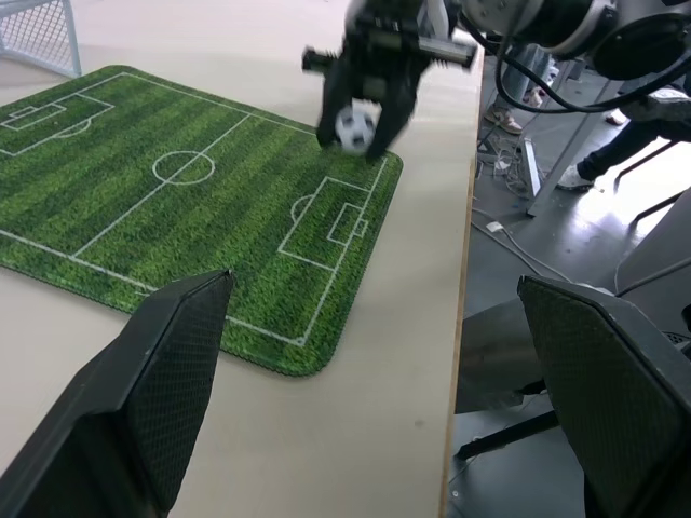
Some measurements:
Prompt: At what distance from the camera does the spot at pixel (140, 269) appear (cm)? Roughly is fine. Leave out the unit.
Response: 18

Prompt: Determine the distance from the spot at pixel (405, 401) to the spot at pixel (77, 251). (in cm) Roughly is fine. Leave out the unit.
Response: 15

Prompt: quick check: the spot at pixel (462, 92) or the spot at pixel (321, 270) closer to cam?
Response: spot at pixel (321, 270)

